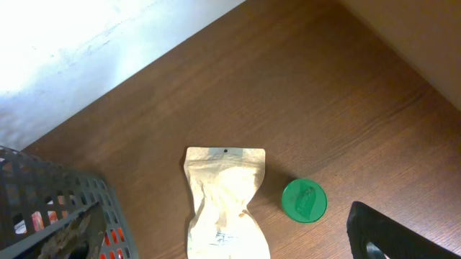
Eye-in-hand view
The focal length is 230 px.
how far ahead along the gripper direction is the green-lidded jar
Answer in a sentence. Along the gripper's pointing direction, the green-lidded jar lies ahead of the fingertips by 200 millimeters.
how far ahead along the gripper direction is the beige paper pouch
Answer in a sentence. Along the gripper's pointing direction, the beige paper pouch lies ahead of the fingertips by 288 millimeters.
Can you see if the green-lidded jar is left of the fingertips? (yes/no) no
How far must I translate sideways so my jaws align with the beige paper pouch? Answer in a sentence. The arm's lateral step to align the jaws with the beige paper pouch is 8 millimeters to the left.
